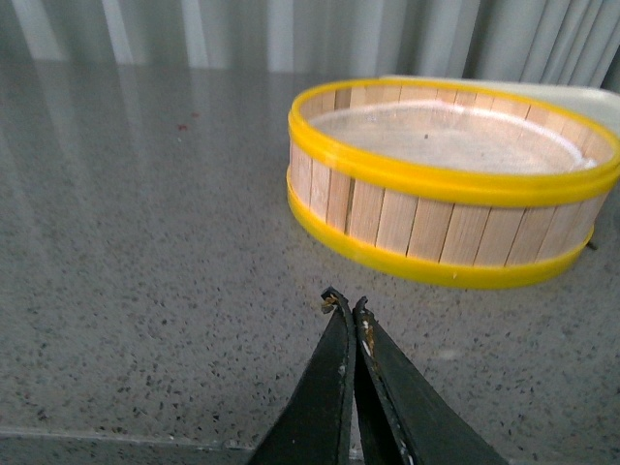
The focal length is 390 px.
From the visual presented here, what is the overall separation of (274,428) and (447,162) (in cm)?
27.5

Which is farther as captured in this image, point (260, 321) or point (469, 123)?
point (469, 123)

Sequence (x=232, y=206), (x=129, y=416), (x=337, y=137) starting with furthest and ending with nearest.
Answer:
(x=337, y=137), (x=232, y=206), (x=129, y=416)

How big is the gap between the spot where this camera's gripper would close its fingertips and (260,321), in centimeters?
9.3

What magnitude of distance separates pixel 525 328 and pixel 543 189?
0.069 m

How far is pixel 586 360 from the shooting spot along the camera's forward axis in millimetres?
176

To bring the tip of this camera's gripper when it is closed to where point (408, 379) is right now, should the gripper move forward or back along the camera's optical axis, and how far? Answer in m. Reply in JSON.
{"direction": "back", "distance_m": 0.030}

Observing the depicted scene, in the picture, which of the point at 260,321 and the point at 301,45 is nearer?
the point at 260,321

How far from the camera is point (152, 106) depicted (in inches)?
19.44

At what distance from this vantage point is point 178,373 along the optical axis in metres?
0.160

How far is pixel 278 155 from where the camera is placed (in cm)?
36.8

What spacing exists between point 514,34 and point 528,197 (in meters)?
0.630

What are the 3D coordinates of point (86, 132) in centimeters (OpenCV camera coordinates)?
(-23.3, -11.1, 40.1)

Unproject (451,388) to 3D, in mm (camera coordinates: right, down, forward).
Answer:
(59, 63, 161)

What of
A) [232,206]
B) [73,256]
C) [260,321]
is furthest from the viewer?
[232,206]

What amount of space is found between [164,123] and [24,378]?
343 mm

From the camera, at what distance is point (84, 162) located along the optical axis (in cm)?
33.6

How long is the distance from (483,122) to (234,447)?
1.105 ft

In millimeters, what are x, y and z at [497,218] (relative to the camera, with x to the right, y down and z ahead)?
(93, -10, 191)

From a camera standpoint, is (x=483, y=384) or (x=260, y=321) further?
(x=260, y=321)

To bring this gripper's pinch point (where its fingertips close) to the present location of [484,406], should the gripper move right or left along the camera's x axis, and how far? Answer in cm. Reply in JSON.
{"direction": "right", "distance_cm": 6.2}

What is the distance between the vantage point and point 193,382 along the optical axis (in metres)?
0.157

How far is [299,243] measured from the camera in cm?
24.6

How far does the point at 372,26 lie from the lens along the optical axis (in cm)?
66.9

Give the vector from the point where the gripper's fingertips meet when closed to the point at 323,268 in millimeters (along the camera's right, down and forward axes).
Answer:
(-1, -4, 123)

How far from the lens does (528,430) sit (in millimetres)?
147

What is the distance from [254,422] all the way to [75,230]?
0.181m
